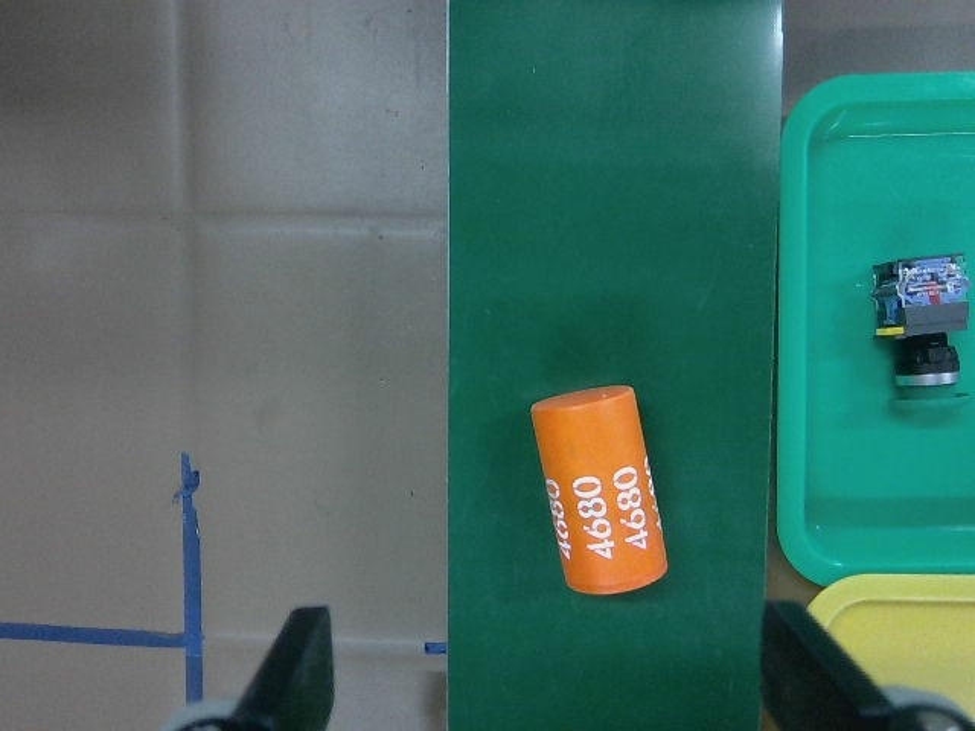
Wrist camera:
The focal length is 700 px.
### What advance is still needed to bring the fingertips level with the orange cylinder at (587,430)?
About 13.5 cm

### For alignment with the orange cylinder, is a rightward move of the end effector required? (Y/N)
Y

